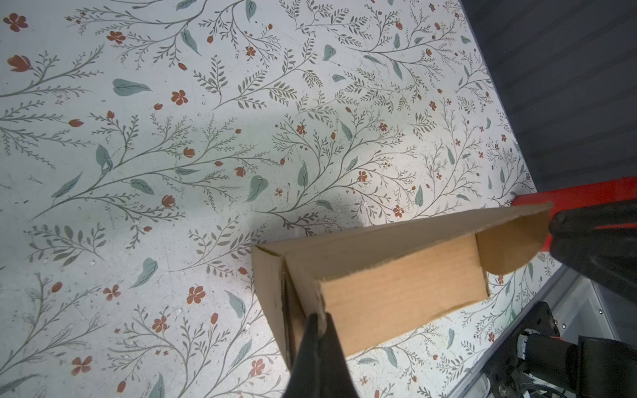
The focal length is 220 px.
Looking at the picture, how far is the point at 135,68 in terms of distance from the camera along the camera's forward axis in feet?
0.784

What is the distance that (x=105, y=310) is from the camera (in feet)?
0.651

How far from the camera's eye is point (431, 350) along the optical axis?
318 mm

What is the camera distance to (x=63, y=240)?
19.6cm

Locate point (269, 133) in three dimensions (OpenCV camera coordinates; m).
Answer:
(-0.063, -0.077, 0.283)

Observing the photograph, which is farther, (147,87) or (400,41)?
(400,41)

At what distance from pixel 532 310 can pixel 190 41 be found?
2.186 ft

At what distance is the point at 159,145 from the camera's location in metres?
0.236

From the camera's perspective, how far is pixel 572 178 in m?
0.484

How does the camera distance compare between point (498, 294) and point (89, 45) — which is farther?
point (498, 294)

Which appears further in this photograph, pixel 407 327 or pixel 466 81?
pixel 466 81

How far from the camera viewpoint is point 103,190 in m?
0.212

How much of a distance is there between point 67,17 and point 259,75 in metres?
0.189

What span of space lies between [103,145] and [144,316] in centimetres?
15.9

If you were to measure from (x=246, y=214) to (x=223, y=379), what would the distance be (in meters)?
0.156

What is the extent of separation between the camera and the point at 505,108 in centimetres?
54.9

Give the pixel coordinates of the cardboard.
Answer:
(396, 275)

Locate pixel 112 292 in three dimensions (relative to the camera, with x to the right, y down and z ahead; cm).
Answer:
(-18.7, 7.9, 20.3)
